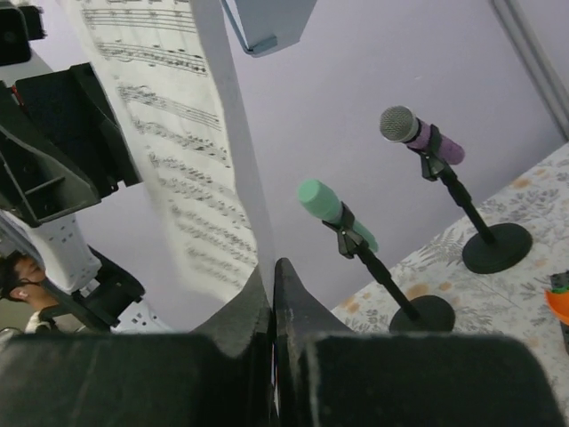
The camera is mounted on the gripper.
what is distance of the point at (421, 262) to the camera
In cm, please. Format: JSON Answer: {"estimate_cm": 76.0}
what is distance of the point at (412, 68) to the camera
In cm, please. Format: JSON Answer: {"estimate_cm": 75.1}
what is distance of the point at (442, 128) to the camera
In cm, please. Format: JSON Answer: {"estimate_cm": 78.9}
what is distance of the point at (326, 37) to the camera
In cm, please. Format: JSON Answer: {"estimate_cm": 72.4}
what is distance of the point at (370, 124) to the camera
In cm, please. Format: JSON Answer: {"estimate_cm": 77.7}
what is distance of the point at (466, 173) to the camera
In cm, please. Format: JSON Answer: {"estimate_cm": 82.0}
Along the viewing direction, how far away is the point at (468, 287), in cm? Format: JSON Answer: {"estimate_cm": 62.4}
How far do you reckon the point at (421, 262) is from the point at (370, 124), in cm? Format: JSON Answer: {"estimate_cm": 29.2}
